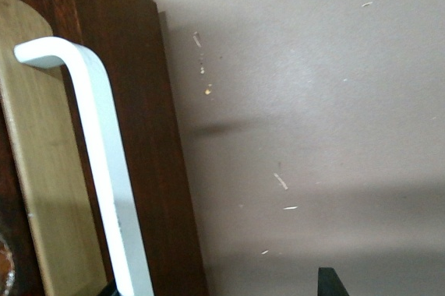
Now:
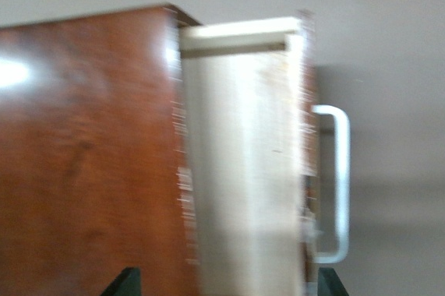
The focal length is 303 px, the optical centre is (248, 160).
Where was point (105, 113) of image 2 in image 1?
out of view
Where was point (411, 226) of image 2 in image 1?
out of view
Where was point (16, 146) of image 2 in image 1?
out of view
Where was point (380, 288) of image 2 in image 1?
out of view
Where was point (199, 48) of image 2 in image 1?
out of view
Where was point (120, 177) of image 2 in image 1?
out of view
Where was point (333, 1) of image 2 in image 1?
out of view
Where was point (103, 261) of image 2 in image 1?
out of view
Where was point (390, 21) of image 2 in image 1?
out of view
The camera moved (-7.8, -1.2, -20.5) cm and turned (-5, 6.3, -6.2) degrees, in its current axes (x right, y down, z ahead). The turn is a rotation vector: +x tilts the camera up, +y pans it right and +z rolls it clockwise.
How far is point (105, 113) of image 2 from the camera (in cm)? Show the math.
In image 1: out of view, so can't triangulate
Depth by eye ≈ 27.8 cm
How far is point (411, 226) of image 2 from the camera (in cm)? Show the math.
In image 1: out of view, so can't triangulate
Depth by eye ≈ 44.1 cm
